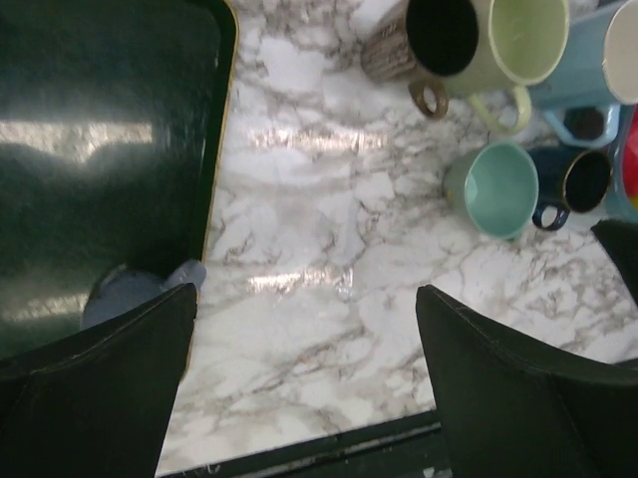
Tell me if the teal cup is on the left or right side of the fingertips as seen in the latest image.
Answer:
Right.
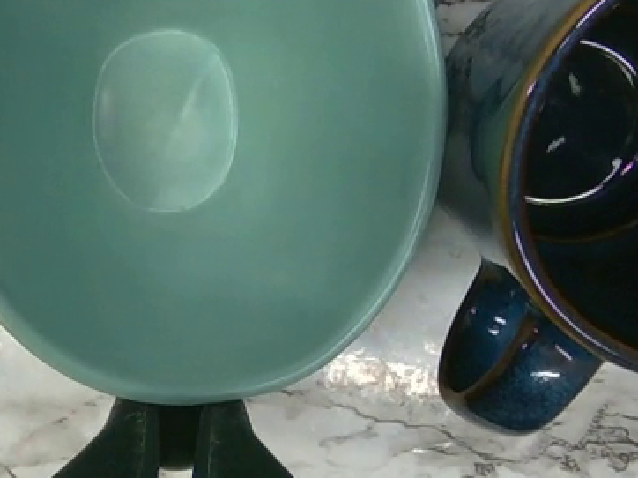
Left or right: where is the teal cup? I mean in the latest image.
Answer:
Left.
